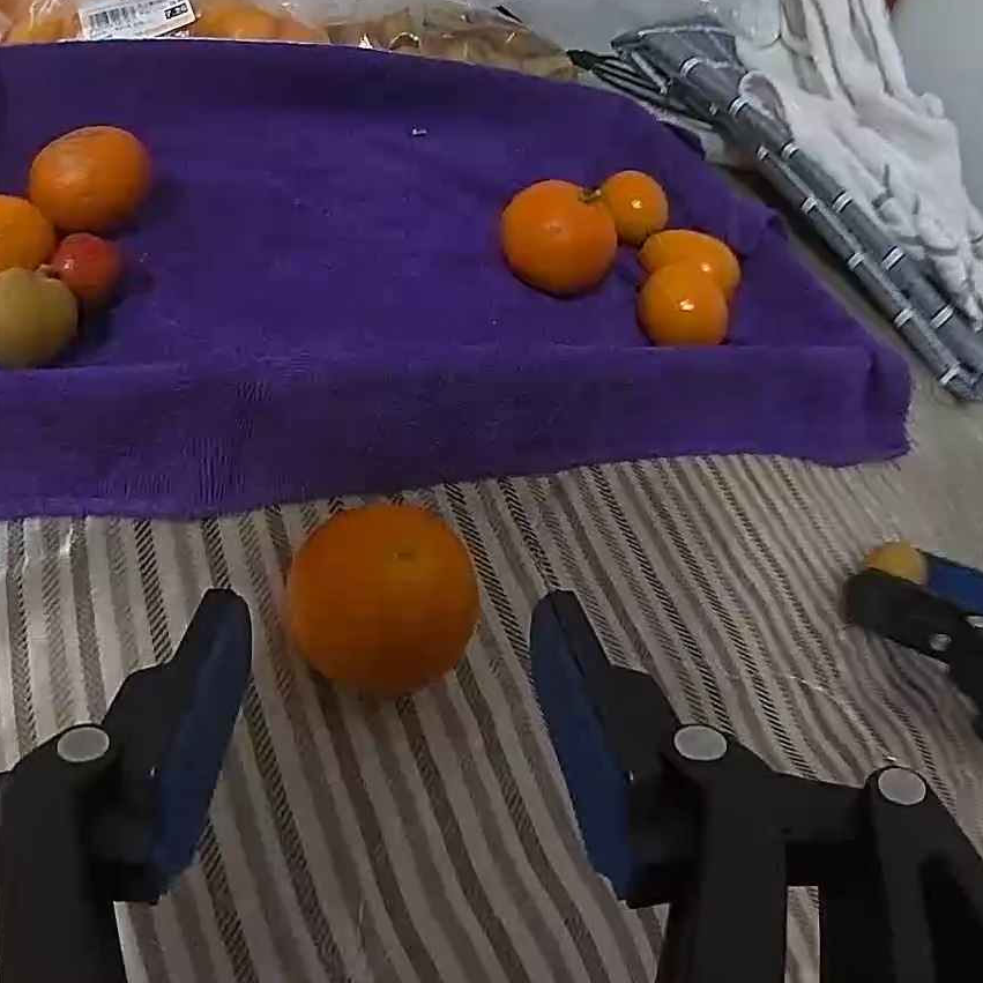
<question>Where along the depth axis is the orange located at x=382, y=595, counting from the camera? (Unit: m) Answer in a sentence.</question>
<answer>The orange located at x=382, y=595 has a depth from the camera of 0.129 m.</answer>
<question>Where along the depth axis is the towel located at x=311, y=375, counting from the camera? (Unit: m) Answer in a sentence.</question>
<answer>The towel located at x=311, y=375 has a depth from the camera of 0.150 m.</answer>
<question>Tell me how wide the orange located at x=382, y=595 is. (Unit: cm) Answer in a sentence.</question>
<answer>The real width of the orange located at x=382, y=595 is roughly 3.9 cm.</answer>
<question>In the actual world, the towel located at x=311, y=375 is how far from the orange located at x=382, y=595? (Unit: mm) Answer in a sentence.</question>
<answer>From the towel located at x=311, y=375 to the orange located at x=382, y=595 it is 49 mm.</answer>
